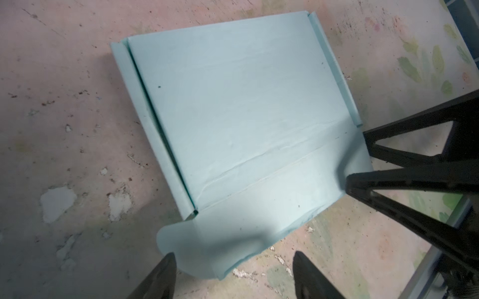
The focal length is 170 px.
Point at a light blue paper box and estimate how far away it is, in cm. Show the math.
Pixel: (240, 95)
Endpoints: (221, 23), (273, 243)
Size in the image = sqrt((273 - 221)^2 + (243 - 23)^2) = 226 px
Physical size ≈ 14.5 cm
Distance from the camera = focal length * physical size / size in the image = 170 * 14.5 / 226 = 10.9 cm
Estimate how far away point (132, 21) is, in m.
0.139
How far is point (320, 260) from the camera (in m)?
0.160
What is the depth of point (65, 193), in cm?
11.1
